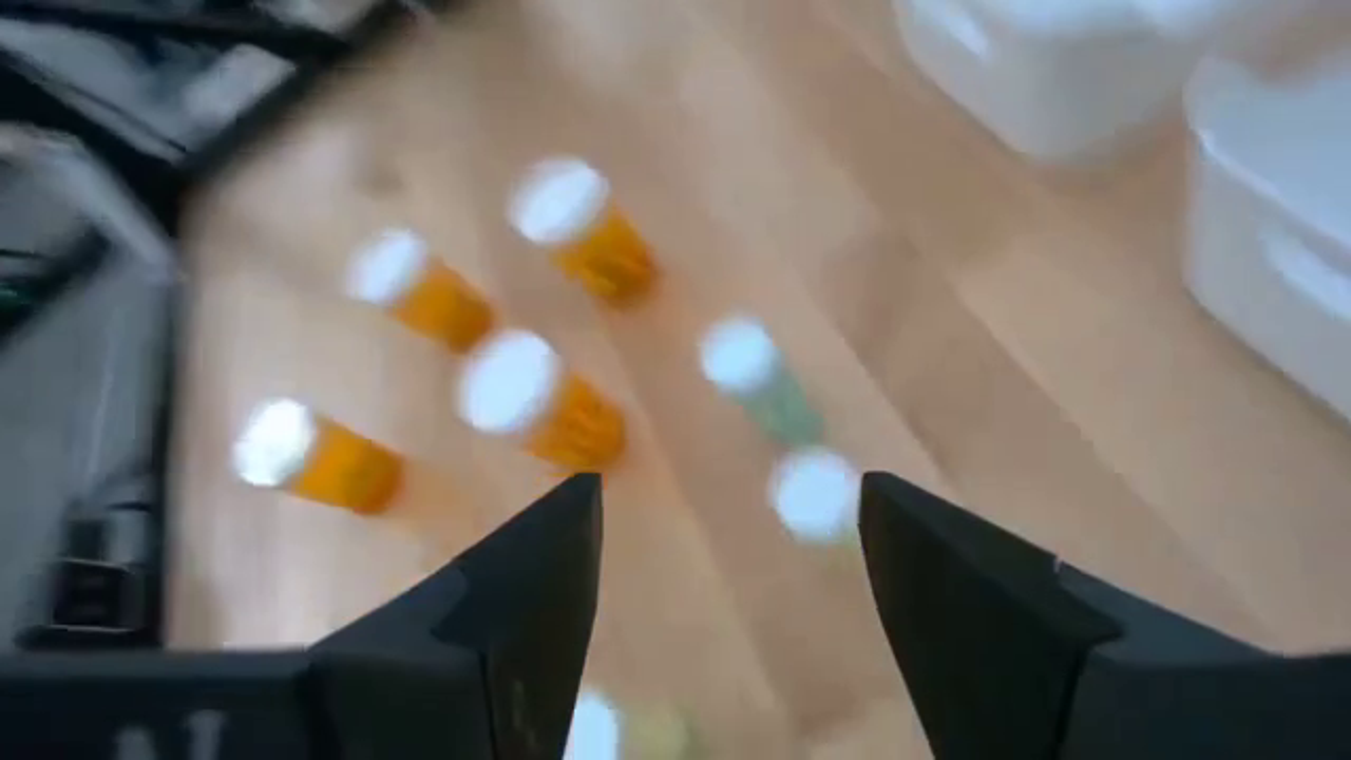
- If you walked around to the far side and faced the camera, would the round cap at <514, 370> be on your right or left relative to the white cap at <275, 444>?
= left
- If the round cap at <514, 370> should be pushed away from the white cap at <275, 444>, do the fingers go on its right or left side in the camera image?
= left
